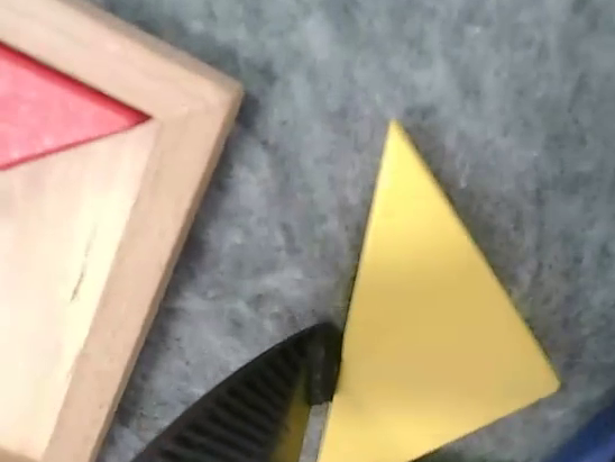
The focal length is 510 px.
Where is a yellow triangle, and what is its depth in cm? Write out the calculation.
Position in the image: (442, 360)
Edge pixels: (349, 311), (542, 352)
Apparent size = √((542 - 349)² + (352 - 311)²) = 197 px
Physical size ≈ 4.2 cm
Depth = focal length × physical size / apparent size = 510 × 4.2 / 197 = 10.9 cm
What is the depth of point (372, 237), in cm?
9.8
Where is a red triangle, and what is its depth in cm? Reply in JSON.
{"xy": [51, 112], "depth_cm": 8.4}
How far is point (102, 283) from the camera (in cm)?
10.6
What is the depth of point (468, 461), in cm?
12.9
